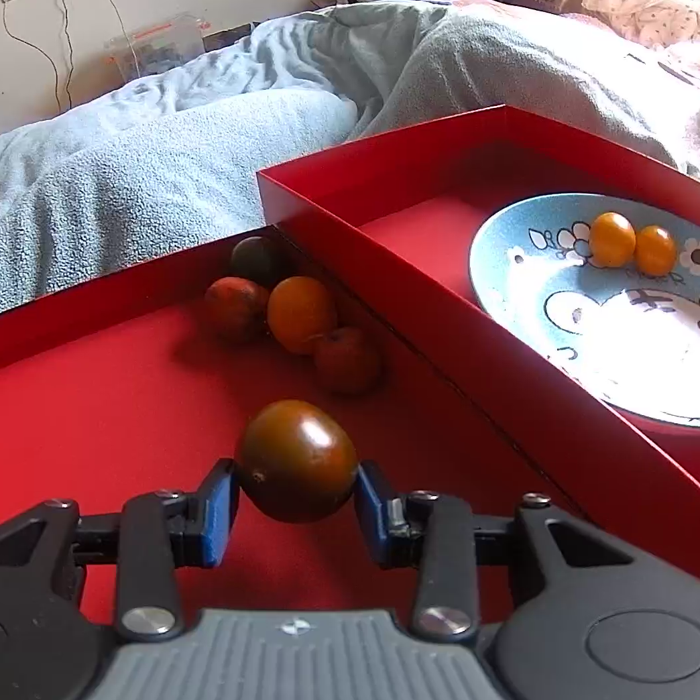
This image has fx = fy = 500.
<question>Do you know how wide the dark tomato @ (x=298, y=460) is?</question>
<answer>~1.3in</answer>
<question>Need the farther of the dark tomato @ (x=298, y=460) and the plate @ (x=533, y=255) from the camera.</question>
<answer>the plate</answer>
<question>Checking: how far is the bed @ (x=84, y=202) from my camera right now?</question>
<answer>~12.9in</answer>
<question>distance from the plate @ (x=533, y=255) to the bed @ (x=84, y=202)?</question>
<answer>~12.2in</answer>
